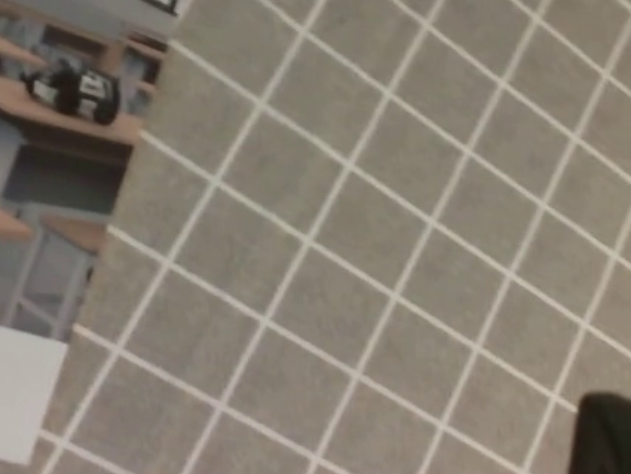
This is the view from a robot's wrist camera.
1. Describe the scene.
A large grey-brown surface marked with a grid of pale lines fills most of the view. Along the left are blurry orange-brown and grey furniture-like shapes, a black and white item, and part of a plain white flat object. A dark rounded shape pokes in at the lower right.
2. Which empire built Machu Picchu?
The Inca Empire built Machu Picchu.
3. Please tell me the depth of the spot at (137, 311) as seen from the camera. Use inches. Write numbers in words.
Fourteen inches
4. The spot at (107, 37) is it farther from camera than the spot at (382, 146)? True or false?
False
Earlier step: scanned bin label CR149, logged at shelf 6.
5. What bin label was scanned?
The scanned bin label was CR149.
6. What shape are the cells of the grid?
Roughly square
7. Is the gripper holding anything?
No held object is visible; only a dark shape shows at the lower right edge.
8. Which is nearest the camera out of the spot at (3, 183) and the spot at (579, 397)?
The spot at (3, 183)
